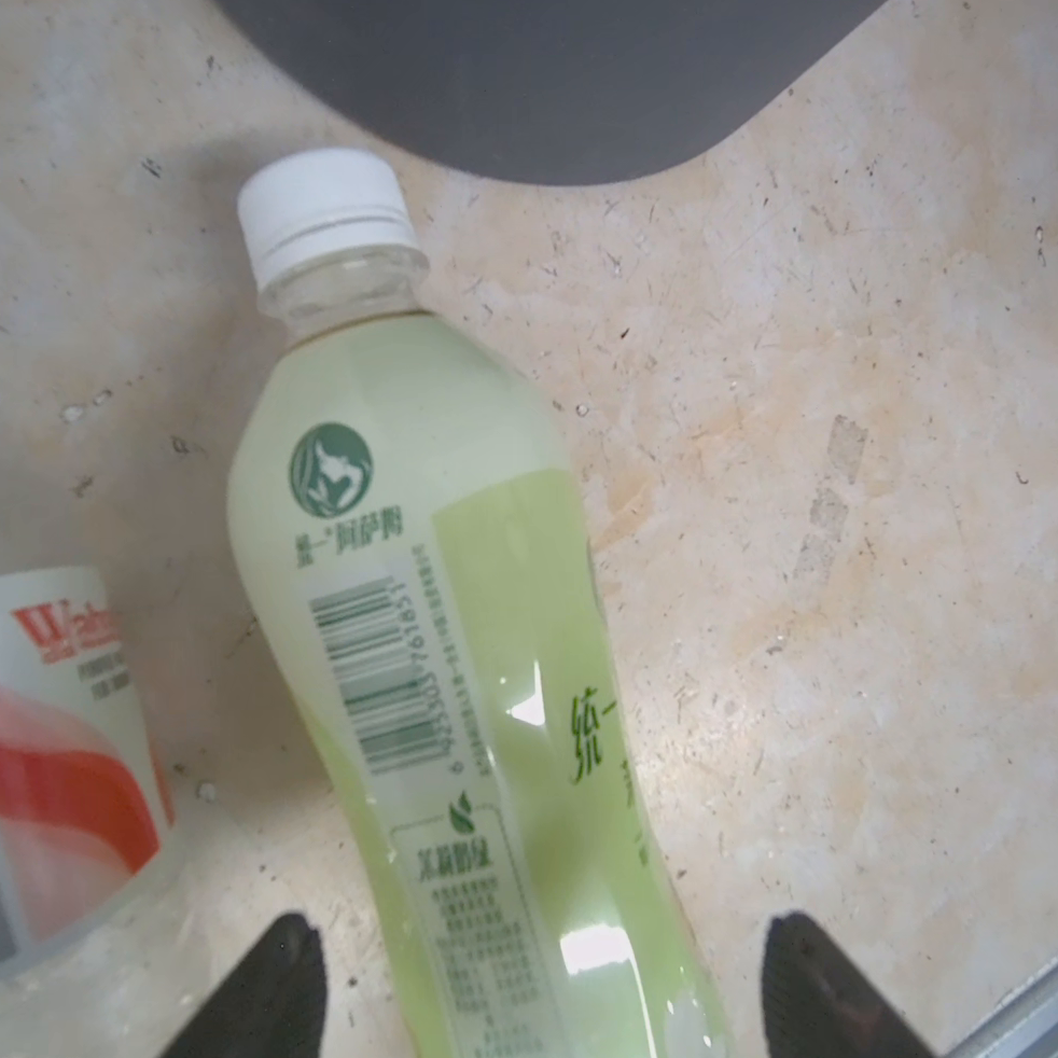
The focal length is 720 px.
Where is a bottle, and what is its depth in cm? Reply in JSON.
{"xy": [406, 505], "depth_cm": 10.5}
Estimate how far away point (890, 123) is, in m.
0.220
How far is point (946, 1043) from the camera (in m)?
0.225
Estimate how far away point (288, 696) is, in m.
0.157
